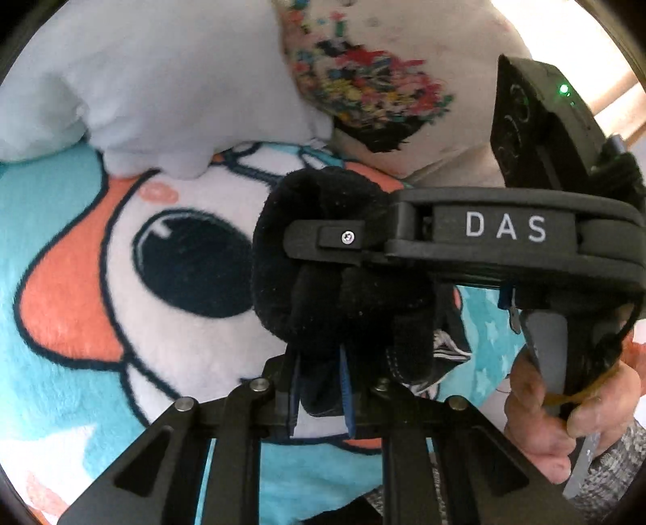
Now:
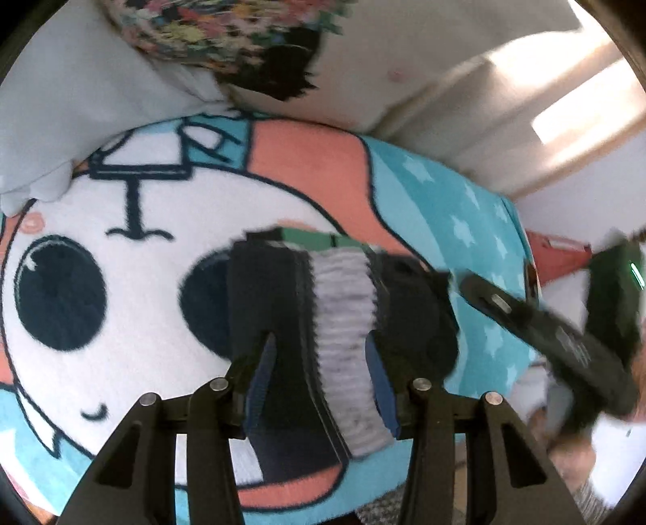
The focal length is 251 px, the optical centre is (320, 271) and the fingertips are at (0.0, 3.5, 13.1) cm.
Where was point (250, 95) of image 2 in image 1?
[349, 142]
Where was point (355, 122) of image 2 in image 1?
[403, 173]
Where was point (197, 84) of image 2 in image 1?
[319, 124]
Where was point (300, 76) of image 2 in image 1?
[397, 142]
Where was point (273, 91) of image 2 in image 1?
[372, 146]
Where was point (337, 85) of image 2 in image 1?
[411, 151]
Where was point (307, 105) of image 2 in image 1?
[384, 158]
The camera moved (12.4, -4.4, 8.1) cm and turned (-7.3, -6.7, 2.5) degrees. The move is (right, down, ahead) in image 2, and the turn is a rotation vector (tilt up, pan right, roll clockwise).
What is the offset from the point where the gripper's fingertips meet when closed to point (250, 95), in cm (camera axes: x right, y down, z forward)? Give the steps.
Match in image 1: (349, 142)
Lens distortion: too large to triangulate
Depth by eye ~ 17.8 cm
Right of the camera ~ -6.2 cm
Down from the camera ~ -15.8 cm
Offset = (right, down, depth) - fingertips = (-6.2, -15.8, 17.8) - (0.0, 3.5, 13.1) = (-6.2, -19.3, 4.7) cm
If I closed now, would that point be between the fingertips? no
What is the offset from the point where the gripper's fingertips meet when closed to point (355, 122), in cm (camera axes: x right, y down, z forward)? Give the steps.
Match in image 1: (403, 173)
Lens distortion: too large to triangulate
Depth by eye ~ 23.2 cm
Right of the camera ~ 3.7 cm
Down from the camera ~ -16.0 cm
Offset = (right, down, depth) - fingertips = (3.7, -16.0, 23.2) - (0.0, 3.5, 13.1) = (3.7, -19.5, 10.1) cm
If I closed now, would that point be between the fingertips? no
